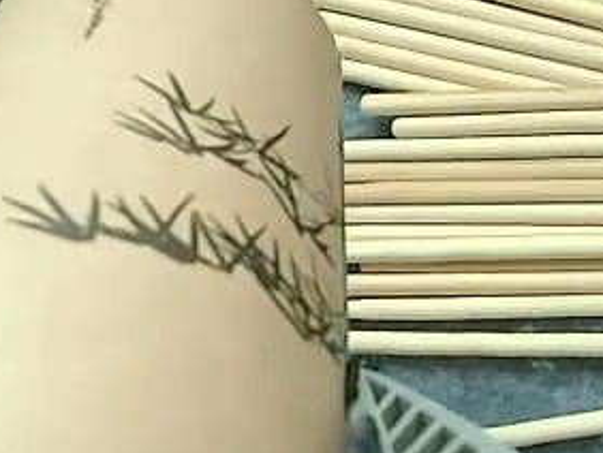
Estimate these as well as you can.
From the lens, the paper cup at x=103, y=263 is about 3.9 inches away.
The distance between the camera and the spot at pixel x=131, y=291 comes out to 3.8 inches.
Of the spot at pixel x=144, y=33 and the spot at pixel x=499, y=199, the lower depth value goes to the spot at pixel x=144, y=33.
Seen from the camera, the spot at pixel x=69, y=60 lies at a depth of 4.8 inches.
